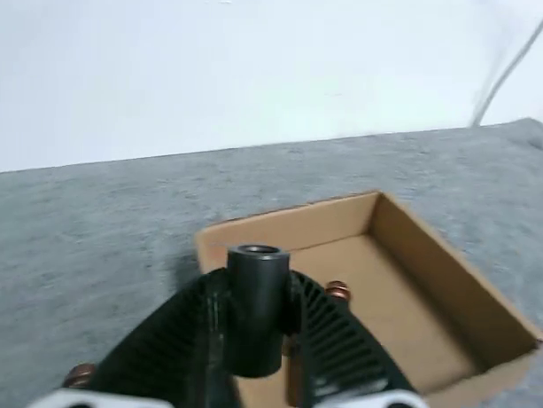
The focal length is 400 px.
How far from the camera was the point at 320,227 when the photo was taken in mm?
299

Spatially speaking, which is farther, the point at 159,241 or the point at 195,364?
the point at 159,241

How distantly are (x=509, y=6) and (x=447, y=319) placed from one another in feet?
1.178

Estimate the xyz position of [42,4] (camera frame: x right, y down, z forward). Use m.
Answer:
(-0.196, -0.170, 0.344)

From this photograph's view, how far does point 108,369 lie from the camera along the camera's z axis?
3.15 inches

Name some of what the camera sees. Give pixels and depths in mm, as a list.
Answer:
- sleeve [257,323]: 115 mm

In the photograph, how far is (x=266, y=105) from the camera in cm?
43.4

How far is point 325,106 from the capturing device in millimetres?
448

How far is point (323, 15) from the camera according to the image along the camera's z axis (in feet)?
1.294

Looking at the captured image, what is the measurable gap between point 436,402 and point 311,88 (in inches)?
13.16

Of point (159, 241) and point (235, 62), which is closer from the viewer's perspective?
point (159, 241)

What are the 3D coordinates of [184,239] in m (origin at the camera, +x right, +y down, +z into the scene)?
(-0.070, 0.028, 0.322)

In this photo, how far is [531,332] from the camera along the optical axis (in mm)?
193

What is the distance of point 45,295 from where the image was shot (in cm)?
27.4

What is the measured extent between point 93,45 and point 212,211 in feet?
0.617

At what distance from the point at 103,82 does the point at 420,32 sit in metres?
0.327

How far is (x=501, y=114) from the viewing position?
1.630 ft

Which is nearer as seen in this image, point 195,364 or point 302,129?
point 195,364
